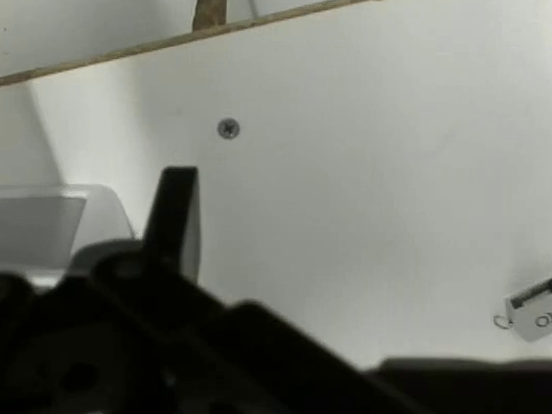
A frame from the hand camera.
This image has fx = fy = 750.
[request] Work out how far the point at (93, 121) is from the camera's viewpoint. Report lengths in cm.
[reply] 26.2 cm.
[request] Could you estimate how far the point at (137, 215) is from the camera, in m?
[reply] Somewhere near 0.278 m.
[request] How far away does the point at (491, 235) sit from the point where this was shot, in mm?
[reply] 290 mm.
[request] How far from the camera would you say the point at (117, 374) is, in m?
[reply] It's about 0.117 m away.
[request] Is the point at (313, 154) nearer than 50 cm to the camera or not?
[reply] yes
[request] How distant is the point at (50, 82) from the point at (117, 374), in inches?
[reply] Just about 6.4 in.
